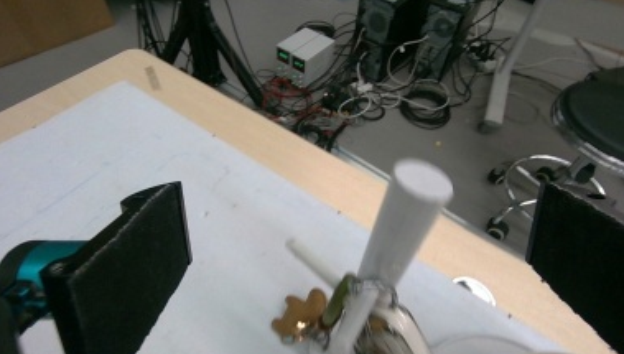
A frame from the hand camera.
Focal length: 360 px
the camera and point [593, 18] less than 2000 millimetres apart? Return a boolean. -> true
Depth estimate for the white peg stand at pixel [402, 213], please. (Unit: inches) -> Roughly 4.6 inches from the viewpoint.
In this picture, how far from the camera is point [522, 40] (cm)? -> Approximately 144.2 centimetres.
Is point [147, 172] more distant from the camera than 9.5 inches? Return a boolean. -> true
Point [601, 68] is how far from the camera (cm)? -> It's about 174.1 centimetres away.
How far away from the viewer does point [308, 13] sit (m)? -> It's about 2.017 metres away.
